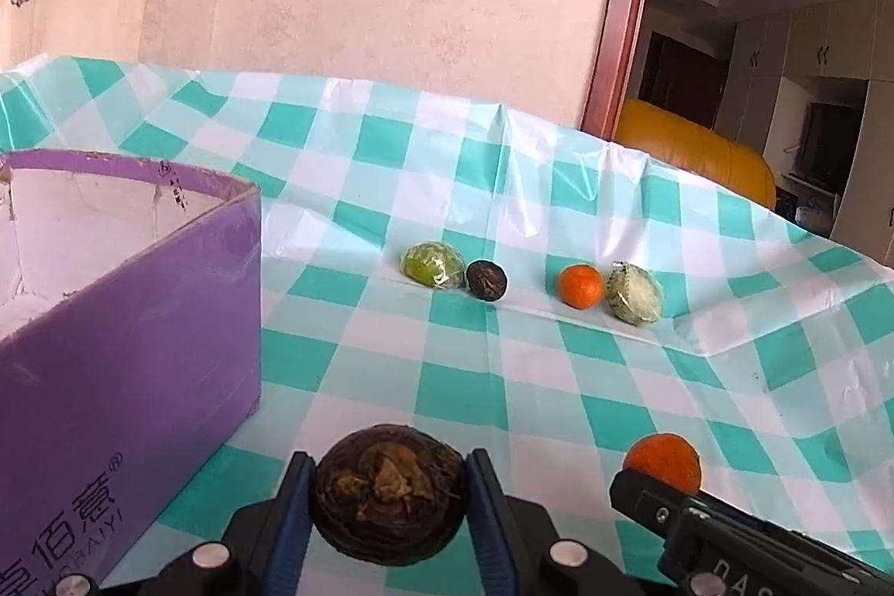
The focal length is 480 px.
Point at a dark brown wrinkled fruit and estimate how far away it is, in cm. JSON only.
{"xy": [387, 494], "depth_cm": 10.2}
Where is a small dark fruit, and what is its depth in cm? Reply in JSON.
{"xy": [486, 280], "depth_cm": 40.8}
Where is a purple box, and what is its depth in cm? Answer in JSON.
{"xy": [13, 353], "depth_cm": 8.5}
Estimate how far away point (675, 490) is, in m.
0.148
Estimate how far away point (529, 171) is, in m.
0.494
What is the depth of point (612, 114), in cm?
74.6
